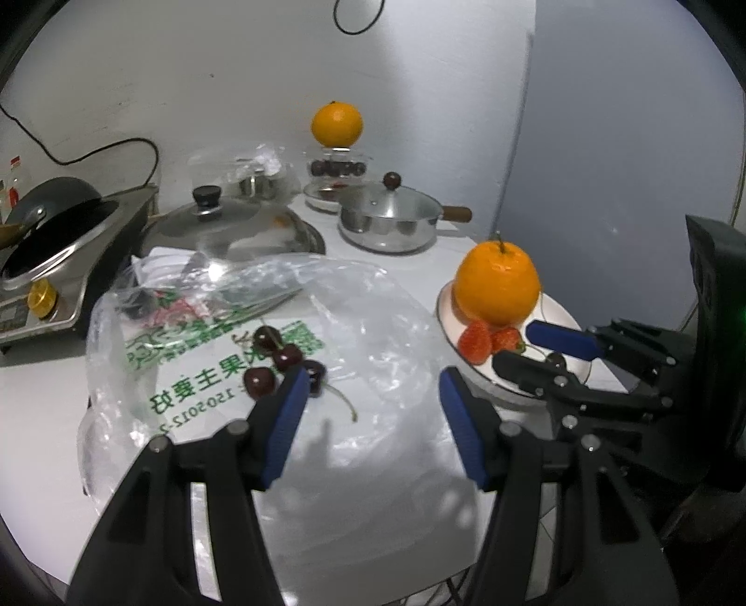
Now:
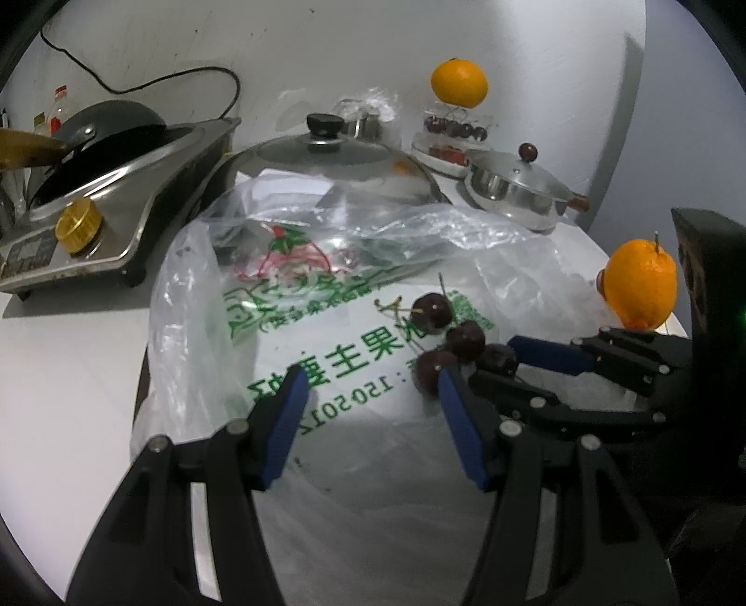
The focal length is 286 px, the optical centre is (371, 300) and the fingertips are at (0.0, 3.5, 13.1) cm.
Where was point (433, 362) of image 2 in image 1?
[252, 377]
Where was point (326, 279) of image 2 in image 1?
[197, 323]
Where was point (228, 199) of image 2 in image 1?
[127, 275]
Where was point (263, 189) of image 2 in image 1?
[149, 265]
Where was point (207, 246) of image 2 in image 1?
[113, 311]
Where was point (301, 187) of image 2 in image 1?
[173, 261]
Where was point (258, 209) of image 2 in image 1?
[147, 279]
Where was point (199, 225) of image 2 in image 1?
[110, 296]
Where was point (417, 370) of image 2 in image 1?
[245, 383]
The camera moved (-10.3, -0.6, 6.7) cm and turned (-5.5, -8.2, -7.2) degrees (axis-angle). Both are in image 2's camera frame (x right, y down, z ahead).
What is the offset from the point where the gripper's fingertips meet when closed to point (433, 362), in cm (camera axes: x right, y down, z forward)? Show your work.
Match in image 1: (252, 377)
Lens distortion: too large to triangulate
Estimated depth: about 15.3 cm
Right of the camera = (x - centre x) * depth / focal length = (433 - 371) * 15.3 / 286 = 3.3 cm
Down from the camera = (y - centre y) * depth / focal length = (362 - 300) * 15.3 / 286 = 3.3 cm
From the fingertips = (right, down, depth) - fingertips = (3.3, 3.3, 15.3) - (0.0, 3.5, 13.1) = (3.3, -0.2, 2.2) cm
Between the fingers? no
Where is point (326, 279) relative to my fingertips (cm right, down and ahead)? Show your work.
Match in image 1: (197, 323)
Lens distortion: too large to triangulate
Estimated depth: about 20.2 cm
Right of the camera = (x - centre x) * depth / focal length = (326 - 371) * 20.2 / 286 = -3.2 cm
Down from the camera = (y - centre y) * depth / focal length = (279 - 300) * 20.2 / 286 = -1.5 cm
From the fingertips = (right, down, depth) - fingertips = (-3.2, -1.5, 20.2) - (0.0, 3.5, 13.1) = (-3.2, -5.0, 7.1) cm
Between the fingers? no
